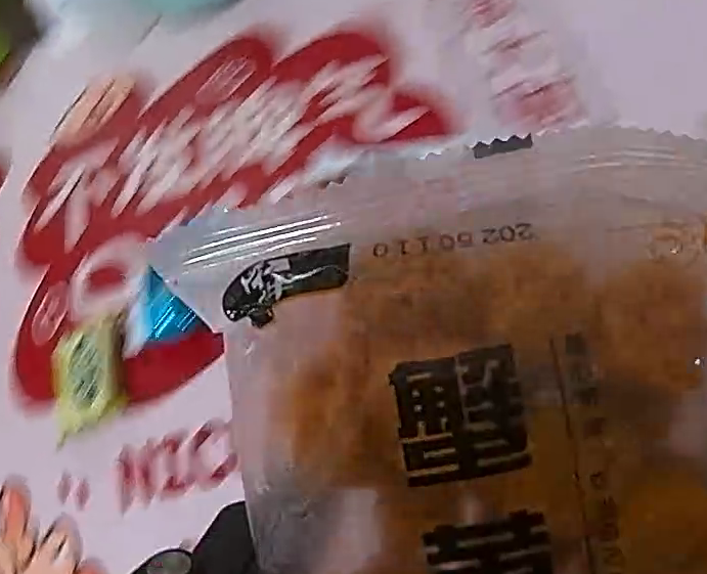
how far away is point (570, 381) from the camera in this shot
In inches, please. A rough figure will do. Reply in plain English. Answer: 3 inches from the camera.
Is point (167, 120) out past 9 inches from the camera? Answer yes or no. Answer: yes
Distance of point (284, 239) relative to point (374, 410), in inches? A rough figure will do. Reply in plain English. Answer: Somewhere around 1 inch.
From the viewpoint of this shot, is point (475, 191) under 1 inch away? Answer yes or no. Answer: no
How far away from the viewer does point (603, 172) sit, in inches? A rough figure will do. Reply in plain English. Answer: About 3 inches from the camera.
